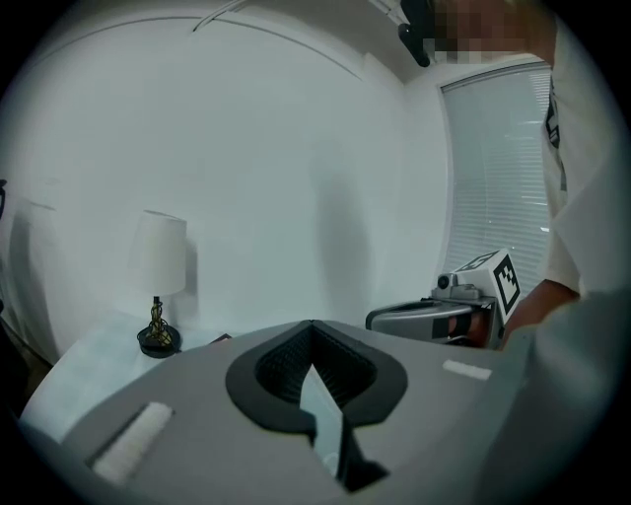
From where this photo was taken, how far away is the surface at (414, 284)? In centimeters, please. Close to 66.1 cm.
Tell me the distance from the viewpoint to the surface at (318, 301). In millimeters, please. Estimated at 622 mm.
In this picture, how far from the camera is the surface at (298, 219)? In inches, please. 21.1 in, roughly.
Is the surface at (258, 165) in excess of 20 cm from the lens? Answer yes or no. yes
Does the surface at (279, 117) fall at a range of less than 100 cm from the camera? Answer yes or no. yes
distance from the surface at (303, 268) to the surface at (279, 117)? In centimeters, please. Estimated: 59.2 cm.
